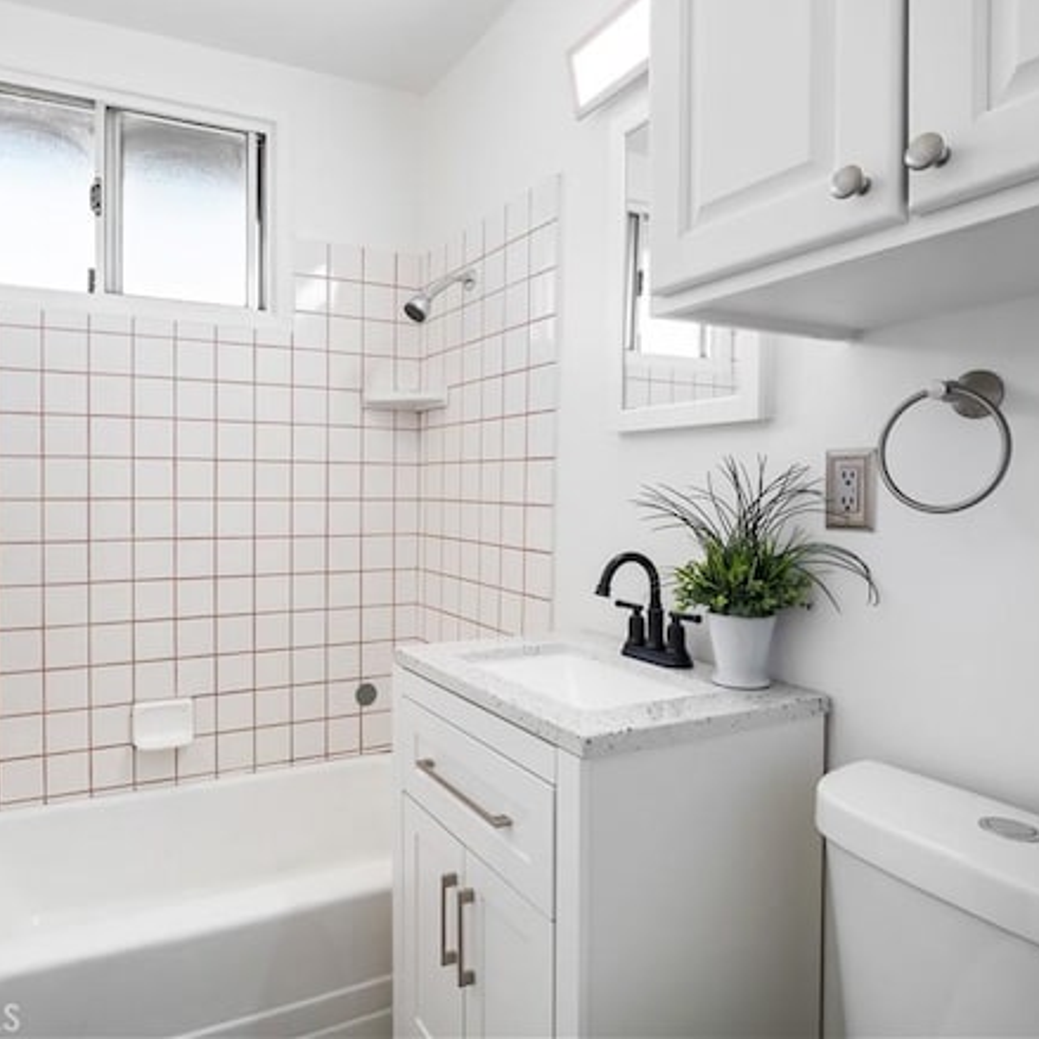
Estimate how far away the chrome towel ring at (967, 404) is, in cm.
97.9
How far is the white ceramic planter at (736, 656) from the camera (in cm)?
123.2
